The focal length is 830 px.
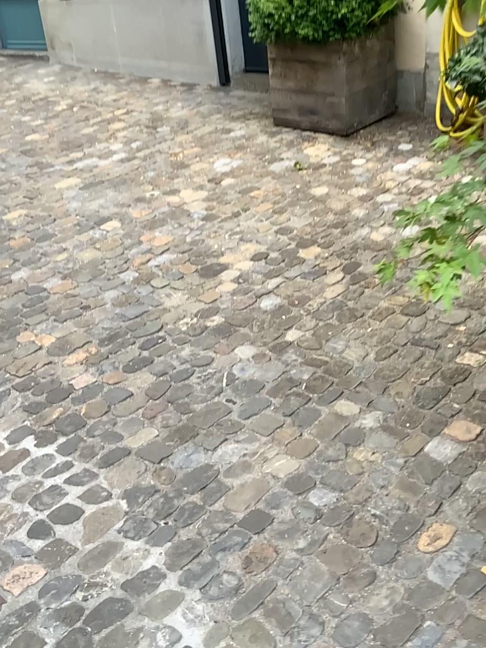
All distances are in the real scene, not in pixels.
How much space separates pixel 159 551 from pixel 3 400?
94 centimetres

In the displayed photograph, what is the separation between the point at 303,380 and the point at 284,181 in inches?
76.1

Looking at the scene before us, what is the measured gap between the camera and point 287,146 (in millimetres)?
4899

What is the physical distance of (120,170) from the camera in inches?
187

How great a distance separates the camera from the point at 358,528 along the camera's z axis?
209cm

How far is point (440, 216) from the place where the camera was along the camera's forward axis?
47.8 inches

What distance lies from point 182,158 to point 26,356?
2188 mm

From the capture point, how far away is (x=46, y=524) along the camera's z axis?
2211mm

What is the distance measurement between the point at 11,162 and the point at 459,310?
312 cm

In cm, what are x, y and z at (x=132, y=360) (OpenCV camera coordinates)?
(-39, 13, 291)

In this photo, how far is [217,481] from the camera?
231 cm

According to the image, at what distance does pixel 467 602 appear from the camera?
6.06 ft

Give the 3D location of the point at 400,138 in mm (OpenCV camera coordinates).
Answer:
(930, -1091, 4830)

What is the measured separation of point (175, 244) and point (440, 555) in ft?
7.11

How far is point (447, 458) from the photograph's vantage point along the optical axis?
2.29m

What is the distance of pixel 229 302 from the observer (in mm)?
3231

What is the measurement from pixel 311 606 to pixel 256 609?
124 mm

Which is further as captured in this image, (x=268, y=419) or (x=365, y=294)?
(x=365, y=294)

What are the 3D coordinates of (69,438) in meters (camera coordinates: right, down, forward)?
(-0.52, 0.35, 2.54)
